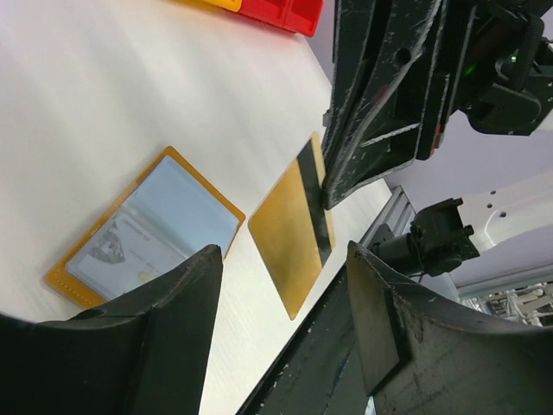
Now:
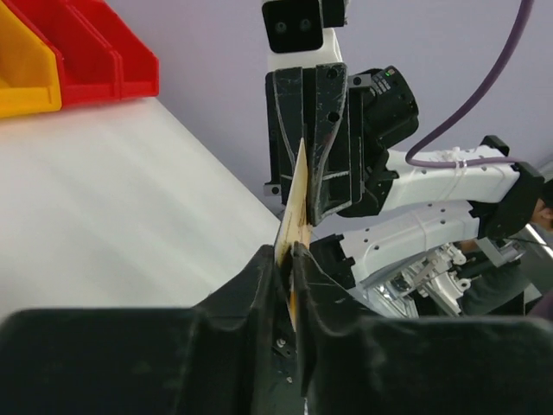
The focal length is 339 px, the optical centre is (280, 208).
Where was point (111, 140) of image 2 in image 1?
[267, 57]
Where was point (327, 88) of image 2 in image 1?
moved
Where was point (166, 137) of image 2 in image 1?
[309, 76]
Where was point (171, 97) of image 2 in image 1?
[320, 47]
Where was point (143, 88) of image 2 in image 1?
[303, 25]
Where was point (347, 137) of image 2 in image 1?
moved
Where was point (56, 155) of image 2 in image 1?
[225, 47]
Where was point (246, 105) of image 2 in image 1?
hidden
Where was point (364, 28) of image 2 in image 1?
out of view
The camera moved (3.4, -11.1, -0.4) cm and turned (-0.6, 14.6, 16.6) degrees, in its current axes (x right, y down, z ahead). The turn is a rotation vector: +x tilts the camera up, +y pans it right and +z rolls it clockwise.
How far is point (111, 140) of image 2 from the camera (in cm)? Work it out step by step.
Match in image 1: (267, 57)
Lens distortion: small
Corrected for the turn = (267, 57) rotated by (0.6, -14.6, -16.6) degrees = (131, 67)
Parallax in y = 67 - 140 = -73 px
Pixels from centre = 67 - 208 = -141 px
Depth = (focal length * move down - pixels from centre * move ahead) / parallax = (339 * (-11.1) - (-141) * (-0.4)) / (-73) = (-3762.9 - 56.4) / (-73) = -3819.3 / (-73) = 52.3 cm
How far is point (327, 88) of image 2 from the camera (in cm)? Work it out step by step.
Match in image 1: it moved, so can't triangulate
Depth ≈ 23.2 cm
